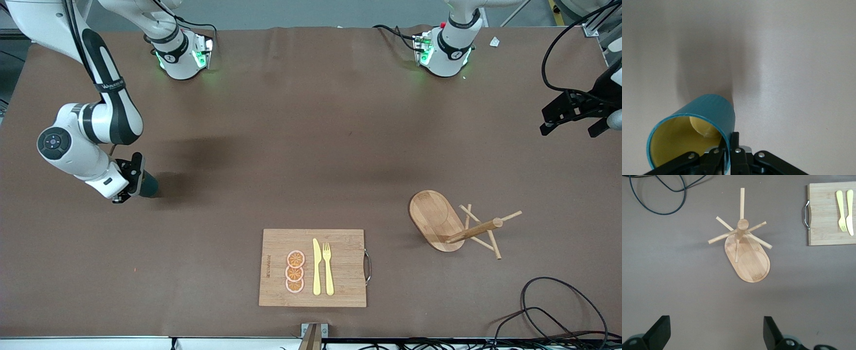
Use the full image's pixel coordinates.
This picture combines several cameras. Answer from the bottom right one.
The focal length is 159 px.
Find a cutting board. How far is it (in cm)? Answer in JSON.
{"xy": [831, 213], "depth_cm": 60.7}
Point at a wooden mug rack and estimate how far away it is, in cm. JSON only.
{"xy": [745, 245], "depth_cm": 62.2}
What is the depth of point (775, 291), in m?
0.637
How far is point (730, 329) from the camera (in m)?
0.645
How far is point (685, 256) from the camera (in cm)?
63.6
